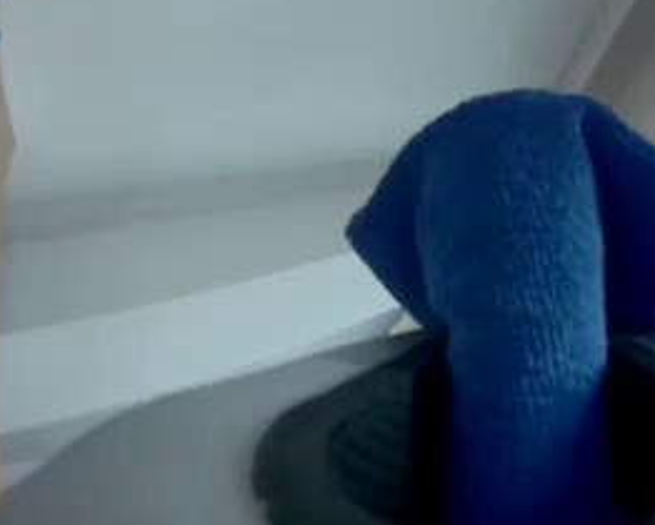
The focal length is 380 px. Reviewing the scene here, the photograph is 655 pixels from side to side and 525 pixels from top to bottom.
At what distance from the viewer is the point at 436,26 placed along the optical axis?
907 millimetres

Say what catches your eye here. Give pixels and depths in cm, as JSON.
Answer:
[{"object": "cloth", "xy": [541, 356], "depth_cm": 7.9}]

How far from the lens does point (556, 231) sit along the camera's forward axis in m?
0.08

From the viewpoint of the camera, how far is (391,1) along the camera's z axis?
81.1 cm

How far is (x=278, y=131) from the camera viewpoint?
1051 mm

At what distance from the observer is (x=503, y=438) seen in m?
0.09

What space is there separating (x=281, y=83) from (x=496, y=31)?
0.70m

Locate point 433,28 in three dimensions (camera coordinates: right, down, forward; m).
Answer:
(0.257, -0.657, 0.910)

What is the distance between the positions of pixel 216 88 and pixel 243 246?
439 millimetres

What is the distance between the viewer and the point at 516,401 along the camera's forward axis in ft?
0.28

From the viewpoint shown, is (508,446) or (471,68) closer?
(508,446)

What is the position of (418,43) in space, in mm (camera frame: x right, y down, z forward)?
(220, -616, 941)

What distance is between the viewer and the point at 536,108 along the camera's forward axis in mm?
83

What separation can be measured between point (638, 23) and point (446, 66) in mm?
897

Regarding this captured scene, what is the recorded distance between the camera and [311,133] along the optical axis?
1099 millimetres

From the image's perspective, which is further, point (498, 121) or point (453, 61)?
point (453, 61)

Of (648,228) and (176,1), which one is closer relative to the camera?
(648,228)

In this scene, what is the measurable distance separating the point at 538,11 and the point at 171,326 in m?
1.49
